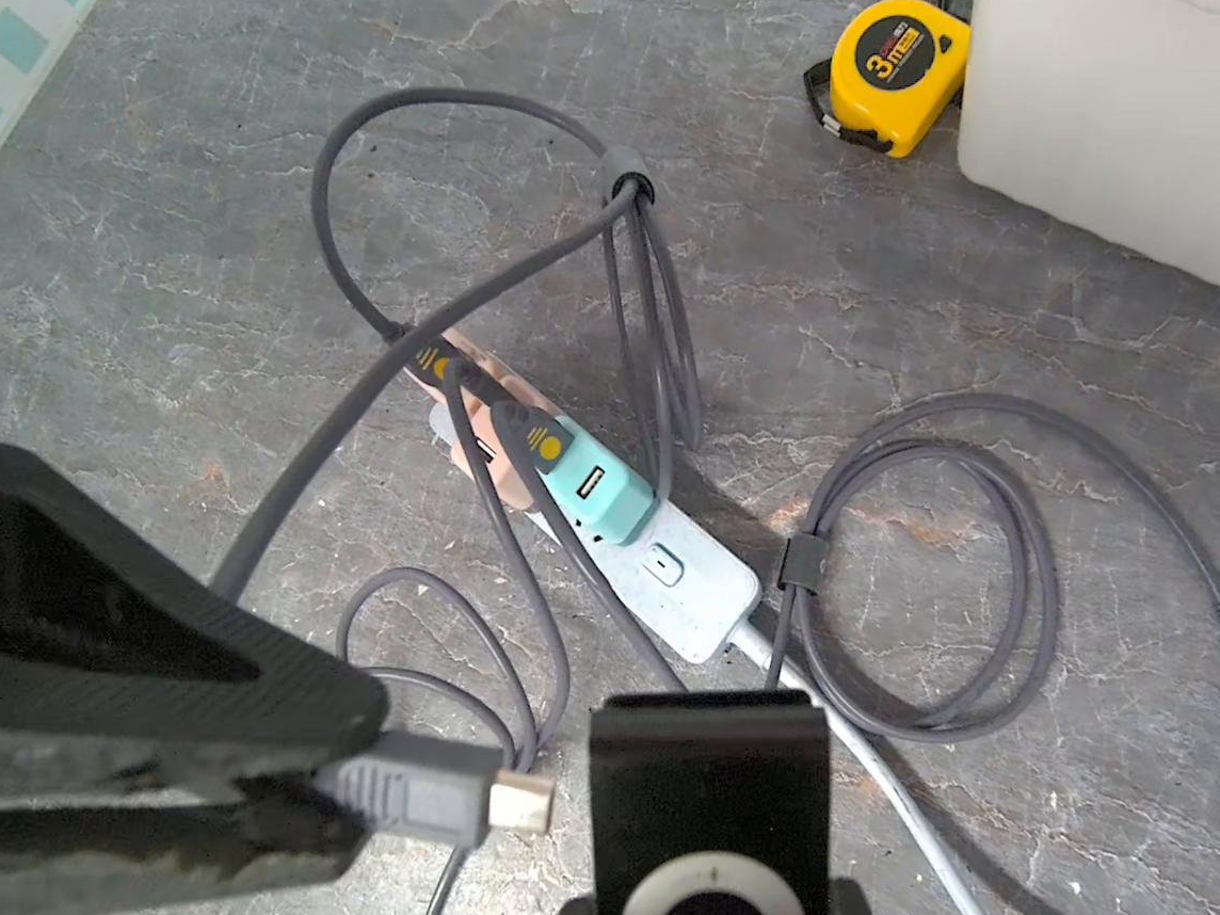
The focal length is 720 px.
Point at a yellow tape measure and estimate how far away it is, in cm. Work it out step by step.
Pixel: (892, 73)
Edge pixels: (842, 35), (941, 111)
Span in pixels = √((941 − 842)² + (111 − 35)²) = 125 px
True span ≈ 5.7 cm
Distance = focal length × true span ÷ span in pixels = 720 × 5.7 ÷ 125 = 32.8 cm
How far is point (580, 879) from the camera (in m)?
0.312
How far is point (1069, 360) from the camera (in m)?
0.305
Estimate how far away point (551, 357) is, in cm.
36.1
